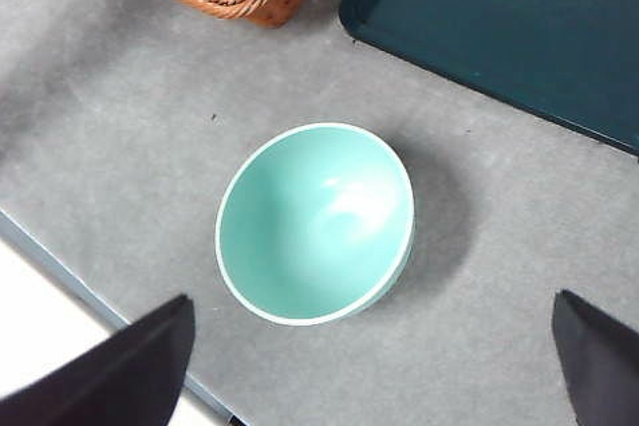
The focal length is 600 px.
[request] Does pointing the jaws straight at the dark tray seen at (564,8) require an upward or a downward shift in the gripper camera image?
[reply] Up
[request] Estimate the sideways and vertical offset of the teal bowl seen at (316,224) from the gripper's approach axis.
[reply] Left by 3.8 centimetres and down by 10.6 centimetres
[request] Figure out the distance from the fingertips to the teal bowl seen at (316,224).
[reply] 27.5 centimetres
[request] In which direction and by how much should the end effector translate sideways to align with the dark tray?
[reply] Right by 12.7 centimetres
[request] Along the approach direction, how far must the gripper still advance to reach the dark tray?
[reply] 31.1 centimetres
